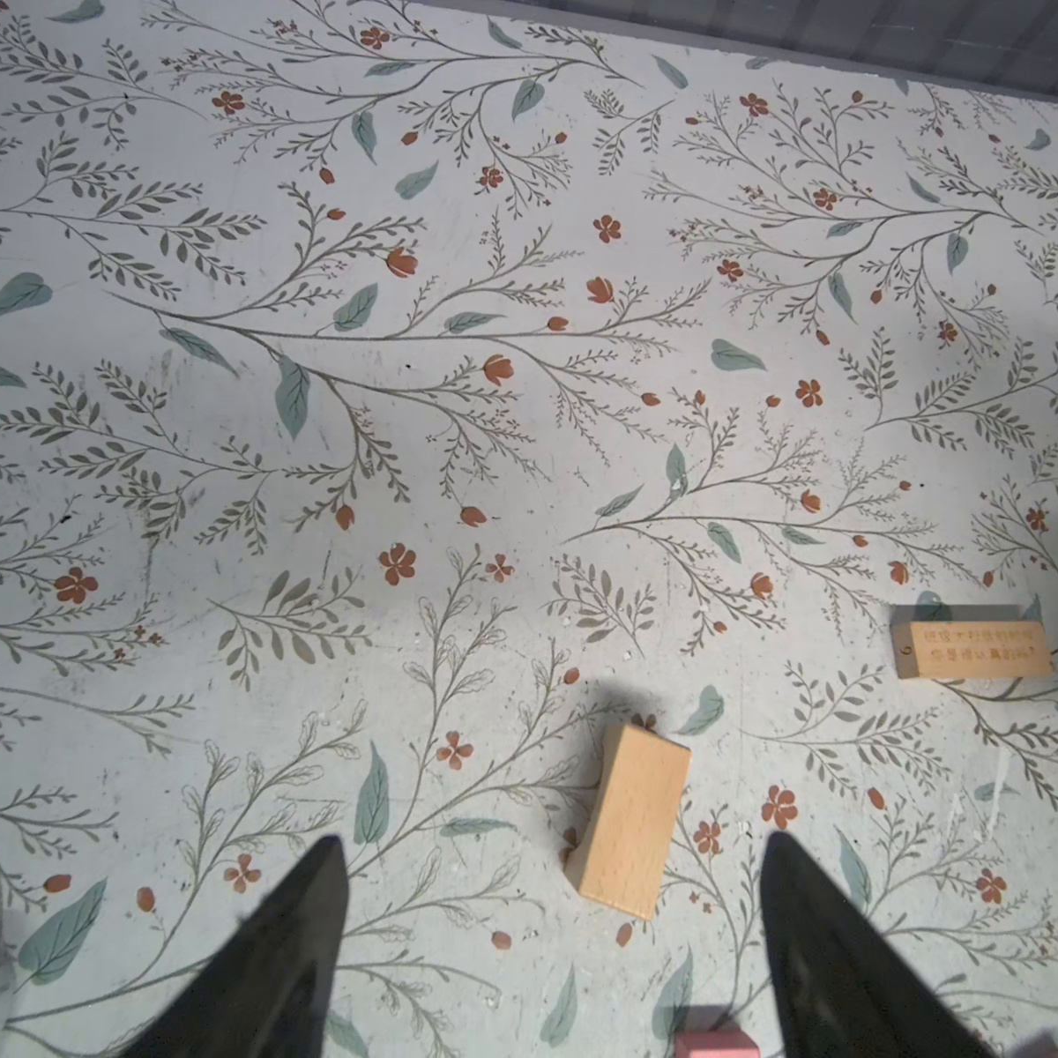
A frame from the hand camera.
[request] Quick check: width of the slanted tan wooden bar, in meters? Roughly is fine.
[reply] 0.03
